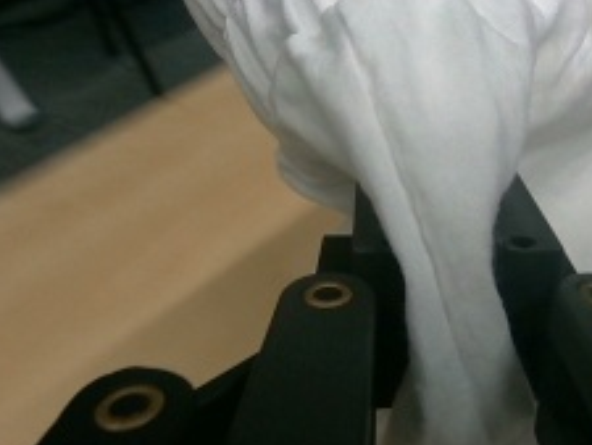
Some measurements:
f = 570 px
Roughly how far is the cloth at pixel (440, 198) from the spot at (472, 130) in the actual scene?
0.5 inches
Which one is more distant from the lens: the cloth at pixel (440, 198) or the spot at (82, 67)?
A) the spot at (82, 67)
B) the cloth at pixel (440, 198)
A
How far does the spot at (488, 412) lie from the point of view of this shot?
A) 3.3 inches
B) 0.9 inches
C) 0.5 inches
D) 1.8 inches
A
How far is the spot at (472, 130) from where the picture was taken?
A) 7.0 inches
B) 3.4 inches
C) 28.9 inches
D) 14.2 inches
B
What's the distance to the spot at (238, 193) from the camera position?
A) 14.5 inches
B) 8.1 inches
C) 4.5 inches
A
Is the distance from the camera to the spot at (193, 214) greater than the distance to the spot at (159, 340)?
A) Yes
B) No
A
